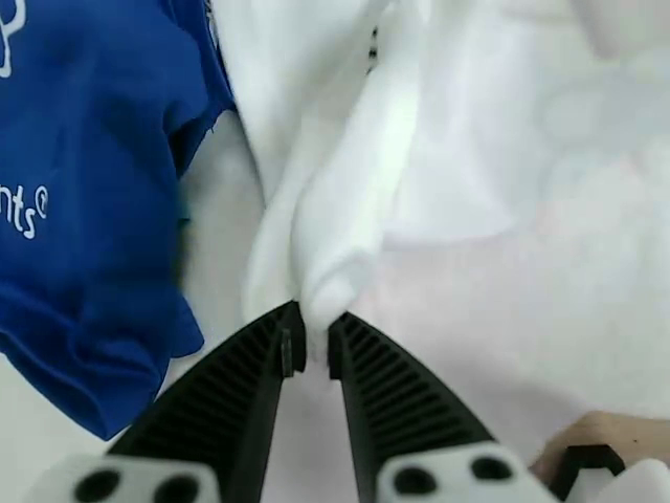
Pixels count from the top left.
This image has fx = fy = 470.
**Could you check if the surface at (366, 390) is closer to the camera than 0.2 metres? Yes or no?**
Yes

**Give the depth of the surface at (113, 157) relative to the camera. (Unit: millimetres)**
Approximately 151 millimetres

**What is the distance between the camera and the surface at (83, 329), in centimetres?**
Approximately 19.2 centimetres

